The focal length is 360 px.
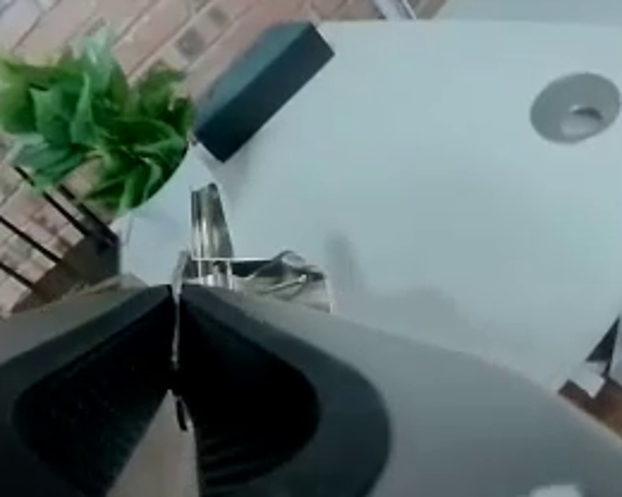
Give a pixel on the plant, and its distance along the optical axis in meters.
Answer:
[92,123], 0.278 meters

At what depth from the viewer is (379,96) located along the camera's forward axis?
385mm

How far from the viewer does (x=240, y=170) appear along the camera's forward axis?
47.8 centimetres

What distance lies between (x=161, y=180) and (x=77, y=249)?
31.6cm

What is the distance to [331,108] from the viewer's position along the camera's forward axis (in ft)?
1.406

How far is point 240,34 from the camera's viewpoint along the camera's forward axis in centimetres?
55.5

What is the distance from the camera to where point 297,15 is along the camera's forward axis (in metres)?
0.580

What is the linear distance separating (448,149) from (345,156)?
0.349ft

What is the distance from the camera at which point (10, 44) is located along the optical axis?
1.277 feet

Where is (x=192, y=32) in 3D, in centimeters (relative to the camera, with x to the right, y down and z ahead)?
(-18.8, -36.5, 51.7)

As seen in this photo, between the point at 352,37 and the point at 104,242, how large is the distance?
1.663 feet

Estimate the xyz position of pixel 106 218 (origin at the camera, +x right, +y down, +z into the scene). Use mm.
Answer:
(-388, -38, 634)

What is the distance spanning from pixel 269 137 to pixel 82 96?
0.900ft

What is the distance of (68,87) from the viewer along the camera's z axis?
0.794 ft

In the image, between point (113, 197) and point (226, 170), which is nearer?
point (113, 197)

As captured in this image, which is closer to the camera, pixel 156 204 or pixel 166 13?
pixel 156 204

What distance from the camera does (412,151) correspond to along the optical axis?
1.039 feet

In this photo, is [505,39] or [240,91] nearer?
[505,39]
